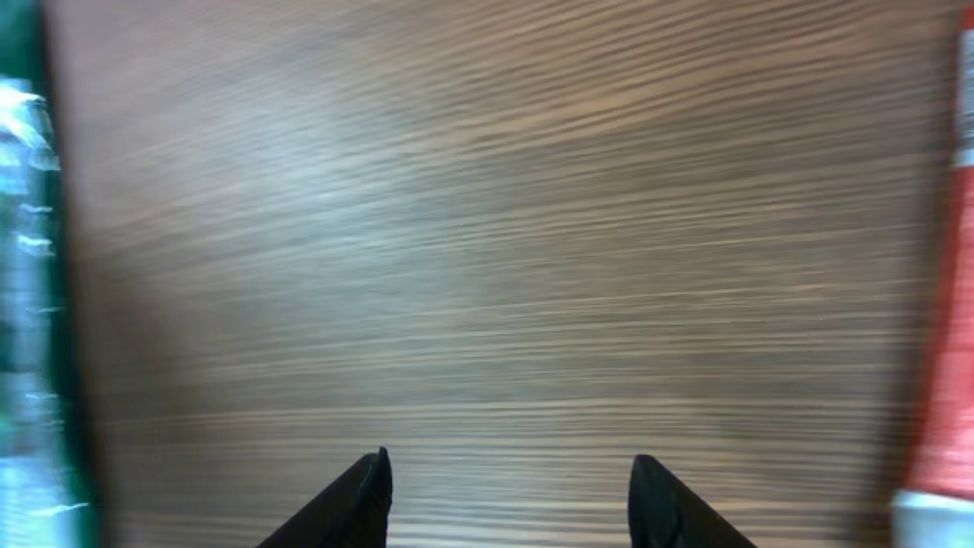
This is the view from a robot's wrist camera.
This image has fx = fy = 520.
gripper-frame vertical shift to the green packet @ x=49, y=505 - down 123 millimeters
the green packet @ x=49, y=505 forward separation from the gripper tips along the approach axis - 106 millimeters
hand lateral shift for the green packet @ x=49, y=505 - left 217 millimeters
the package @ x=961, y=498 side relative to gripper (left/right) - right
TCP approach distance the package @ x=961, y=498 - 27 millimeters
